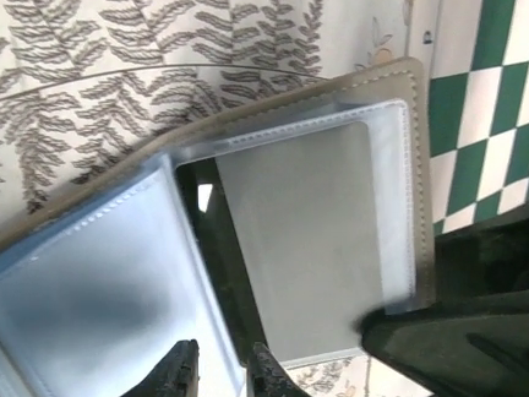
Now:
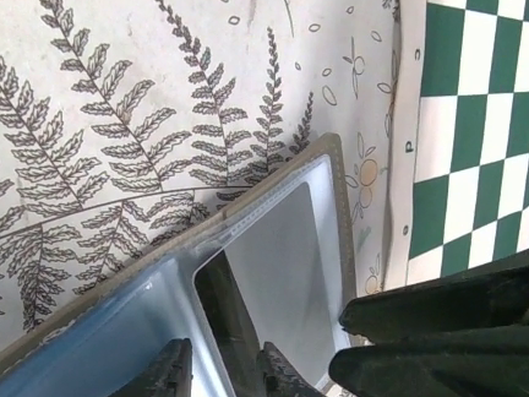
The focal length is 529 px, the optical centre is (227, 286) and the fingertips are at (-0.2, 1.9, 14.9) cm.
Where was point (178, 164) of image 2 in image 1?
[181, 37]
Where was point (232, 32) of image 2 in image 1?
out of view
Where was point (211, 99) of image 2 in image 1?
out of view
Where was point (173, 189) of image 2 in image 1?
[175, 63]
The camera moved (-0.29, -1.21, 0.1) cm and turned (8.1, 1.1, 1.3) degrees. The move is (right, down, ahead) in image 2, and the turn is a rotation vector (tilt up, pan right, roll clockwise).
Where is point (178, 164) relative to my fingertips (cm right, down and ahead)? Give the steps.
In image 1: (181, 37)
Lens distortion: small
Corrected for the turn = (181, 37) rotated by (-8.1, -1.1, -1.3) degrees = (169, 124)
Shift in y = 124 − 164 = -40 px
Pixels from centre = 124 − 286 = -162 px
Depth = (focal length × move down − pixels from centre × move ahead) / shift = (529 × (-1.21) − (-162) × 0.1) / (-40) = (-640.09 − (-16.2)) / (-40) = -623.89 / (-40) = 15.6 cm
Right of the camera = (x − centre x) × depth / focal length = (178 − 227) × 15.6 / 529 = -1.4 cm
Down from the camera = (y − centre y) × depth / focal length = (164 − 286) × 15.6 / 529 = -3.6 cm
Offset = (right, down, depth) − fingertips = (-1.4, -3.6, 15.6) − (-0.2, 1.9, 14.9) = (-1.2, -5.5, 0.7) cm
Would closing now pinch that exact spot? no
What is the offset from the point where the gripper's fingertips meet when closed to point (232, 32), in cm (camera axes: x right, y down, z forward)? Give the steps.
In image 1: out of view, so can't triangulate
Estimated depth ≈ 15.0 cm
Right of the camera = (x − centre x) × depth / focal length = (232 − 227) × 15.0 / 529 = 0.1 cm
Down from the camera = (y − centre y) × depth / focal length = (32 − 286) × 15.0 / 529 = -7.2 cm
Offset = (right, down, depth) − fingertips = (0.1, -7.2, 15.0) − (-0.2, 1.9, 14.9) = (0.3, -9.1, 0.1) cm
Would closing now pinch that exact spot? no
